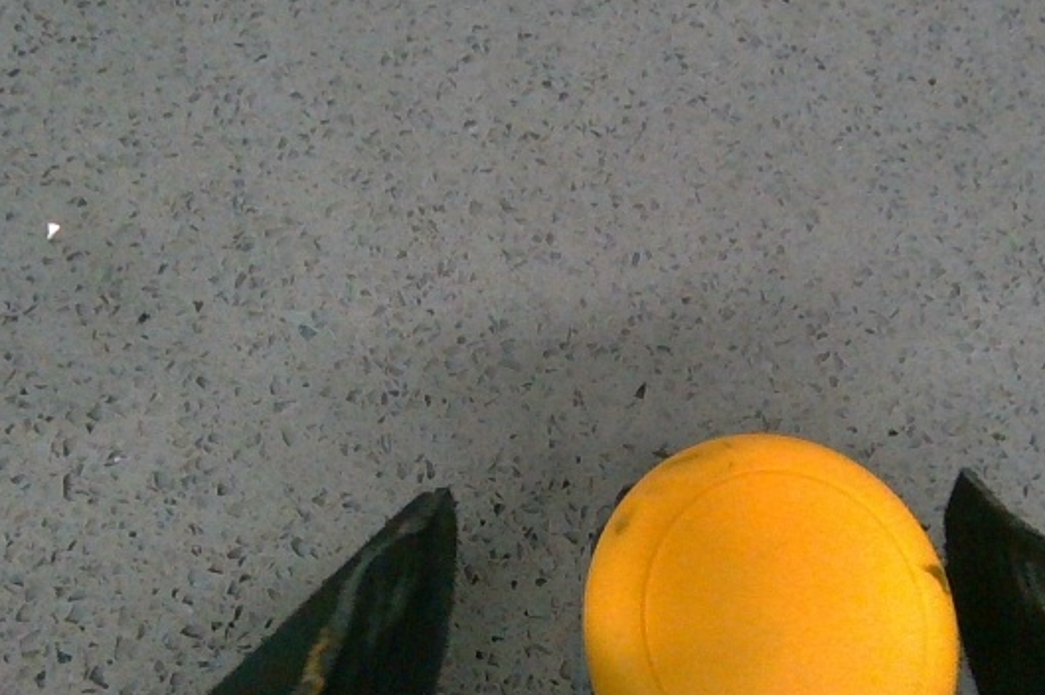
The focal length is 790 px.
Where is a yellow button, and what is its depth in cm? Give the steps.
Location: (769, 620)
Endpoints: (585, 618), (955, 618)
Apparent size = 955 - 585 = 370 px
Actual size: about 3.8 cm
Depth = focal length * actual size / apparent size = 790 * 3.8 / 370 = 8.1 cm
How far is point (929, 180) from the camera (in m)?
0.201
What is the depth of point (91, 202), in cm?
16.8
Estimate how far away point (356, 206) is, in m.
0.176
